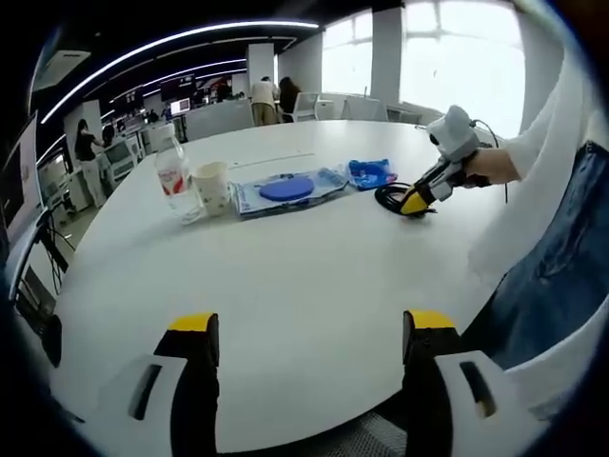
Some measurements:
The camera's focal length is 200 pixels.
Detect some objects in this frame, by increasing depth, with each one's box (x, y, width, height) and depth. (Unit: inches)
1. clear plastic bottle: [155, 136, 47, 89], 9.7 in
2. paper cup: [192, 162, 38, 54], 11.0 in
3. black coiled cable: [374, 182, 62, 36], 14.7 in
4. blue oval object: [259, 177, 55, 25], 15.1 in
5. blue plastic packet: [346, 159, 51, 31], 17.2 in
6. white office chair: [185, 99, 69, 42], 41.9 in
7. white office chair: [342, 96, 46, 26], 53.7 in
8. computer monitor: [170, 98, 20, 17], 96.3 in
9. white office chair: [284, 92, 36, 30], 108.6 in
10. white office chair: [143, 123, 32, 32], 140.5 in

